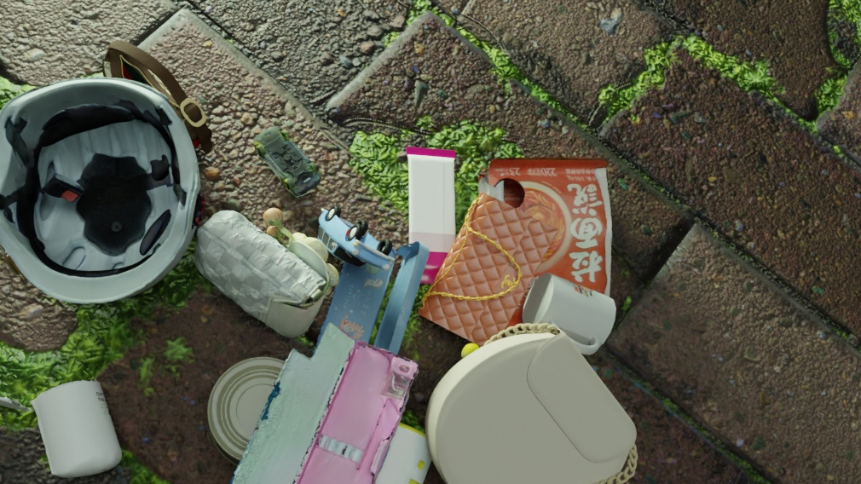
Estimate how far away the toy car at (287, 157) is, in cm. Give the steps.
Opposite edges: (262, 130), (312, 190)
Physical size ~ 10.3 cm
Size in pixels = sqrt((312 - 262)**2 + (190 - 130)**2) = 78 px
Focal length ~ 780 px
Depth = focal length * physical size / size in pixels = 780 * 10.3 / 78 = 103.0 cm
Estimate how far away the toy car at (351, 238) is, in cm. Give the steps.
Opposite edges: (318, 221), (395, 259)
Physical size ~ 10.5 cm
Size in pixels = sqrt((395 - 318)**2 + (259 - 221)**2) = 86 px
Depth = focal length * physical size / size in pixels = 780 * 10.5 / 86 = 95.2 cm
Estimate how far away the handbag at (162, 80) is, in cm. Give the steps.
Opposite edges: (107, 48), (211, 133)
Physical size ~ 16.7 cm
Size in pixels = sqrt((211 - 107)**2 + (133 - 48)**2) = 134 px
Depth = focal length * physical size / size in pixels = 780 * 16.7 / 134 = 97.2 cm
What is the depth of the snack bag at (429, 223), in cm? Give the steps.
Opposite edges: (430, 148), (429, 284)
Physical size ~ 18.3 cm
Size in pixels = sqrt((430 - 429)**2 + (284 - 148)**2) = 136 px
Depth = focal length * physical size / size in pixels = 780 * 18.3 / 136 = 105.0 cm
